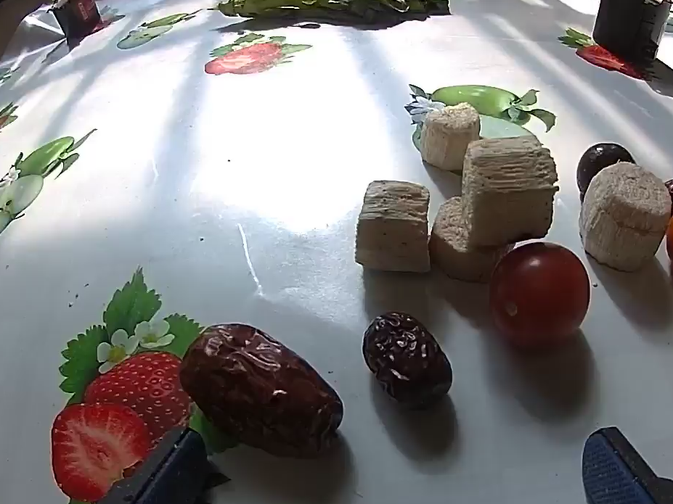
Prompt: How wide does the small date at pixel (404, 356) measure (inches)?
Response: About 0.7 in.

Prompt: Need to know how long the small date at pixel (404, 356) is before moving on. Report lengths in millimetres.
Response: About 27 mm.

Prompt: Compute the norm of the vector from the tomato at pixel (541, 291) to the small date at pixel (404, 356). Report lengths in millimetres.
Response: About 40 mm.

